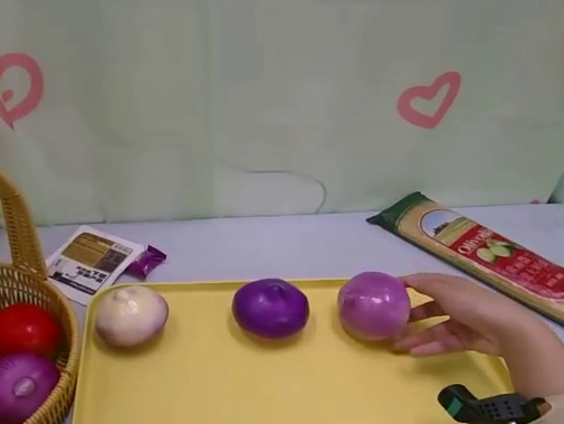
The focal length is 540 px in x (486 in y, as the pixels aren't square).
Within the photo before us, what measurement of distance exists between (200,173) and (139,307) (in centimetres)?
23.6

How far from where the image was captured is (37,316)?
1.666 feet

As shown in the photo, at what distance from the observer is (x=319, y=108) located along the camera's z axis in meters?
0.678

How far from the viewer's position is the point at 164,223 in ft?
2.422

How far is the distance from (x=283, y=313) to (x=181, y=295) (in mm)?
126

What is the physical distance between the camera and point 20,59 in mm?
577

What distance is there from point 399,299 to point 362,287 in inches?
1.47

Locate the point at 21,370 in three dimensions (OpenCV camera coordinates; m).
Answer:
(-0.228, 0.156, 0.445)

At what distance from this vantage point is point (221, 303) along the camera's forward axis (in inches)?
24.21

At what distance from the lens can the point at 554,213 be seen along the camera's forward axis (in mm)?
852

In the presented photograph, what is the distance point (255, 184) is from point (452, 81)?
0.267 metres

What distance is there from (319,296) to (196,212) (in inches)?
8.69

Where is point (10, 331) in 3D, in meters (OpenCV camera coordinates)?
(-0.262, 0.129, 0.488)

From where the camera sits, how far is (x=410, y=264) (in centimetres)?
69.7

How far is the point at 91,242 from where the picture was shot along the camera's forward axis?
0.666m

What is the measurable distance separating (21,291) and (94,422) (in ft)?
0.571

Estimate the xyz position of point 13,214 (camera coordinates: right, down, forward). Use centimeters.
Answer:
(-24.8, 0.2, 47.3)

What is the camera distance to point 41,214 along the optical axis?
688mm
